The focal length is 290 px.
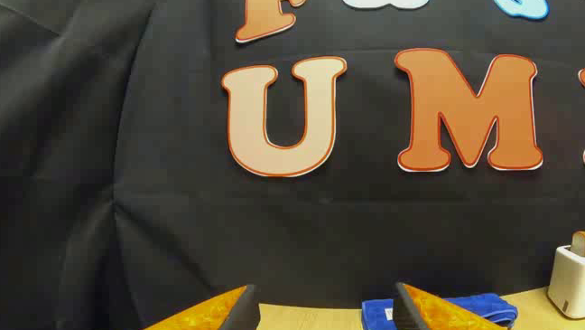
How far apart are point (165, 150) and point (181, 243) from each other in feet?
0.893

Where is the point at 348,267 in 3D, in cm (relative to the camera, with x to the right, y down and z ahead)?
(12.6, 27.0, 62.3)

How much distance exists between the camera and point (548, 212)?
0.467 metres

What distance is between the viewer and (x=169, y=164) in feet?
2.288

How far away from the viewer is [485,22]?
527mm

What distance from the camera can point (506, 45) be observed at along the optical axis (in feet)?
1.669

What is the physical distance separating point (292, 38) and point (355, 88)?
0.748 feet

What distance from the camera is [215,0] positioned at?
2.351 ft

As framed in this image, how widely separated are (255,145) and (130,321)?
2.254 ft

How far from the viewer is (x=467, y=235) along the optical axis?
53.7 cm

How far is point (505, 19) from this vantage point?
0.510 m

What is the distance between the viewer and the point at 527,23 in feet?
1.594

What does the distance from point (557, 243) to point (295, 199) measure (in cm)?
66.7

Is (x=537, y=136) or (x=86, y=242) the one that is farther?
(x=86, y=242)

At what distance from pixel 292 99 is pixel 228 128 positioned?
0.174 m

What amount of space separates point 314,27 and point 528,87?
0.560m

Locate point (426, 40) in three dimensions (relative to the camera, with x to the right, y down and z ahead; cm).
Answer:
(31.1, -34.2, 57.7)

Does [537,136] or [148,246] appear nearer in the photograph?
[537,136]

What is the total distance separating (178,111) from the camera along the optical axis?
708 millimetres

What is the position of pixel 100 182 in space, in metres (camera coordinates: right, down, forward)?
(-0.496, 0.048, 0.624)
